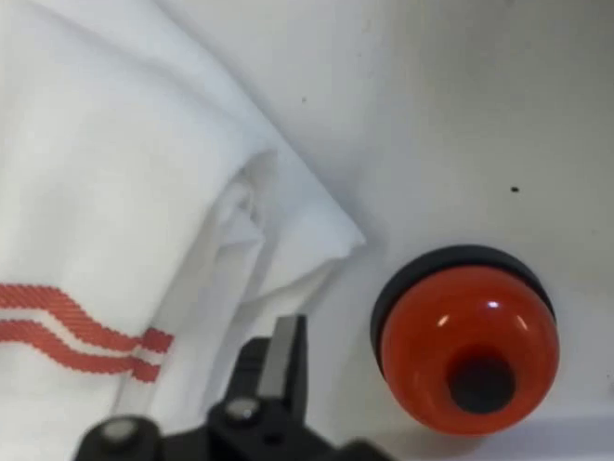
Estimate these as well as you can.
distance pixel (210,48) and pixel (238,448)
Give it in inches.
6.4 in
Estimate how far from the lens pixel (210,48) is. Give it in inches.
9.2 in
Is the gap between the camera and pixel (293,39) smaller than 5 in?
nope
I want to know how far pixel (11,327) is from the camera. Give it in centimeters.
20.9 cm
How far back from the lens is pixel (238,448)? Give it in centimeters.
10.5 cm
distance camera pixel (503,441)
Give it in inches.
10.6 in
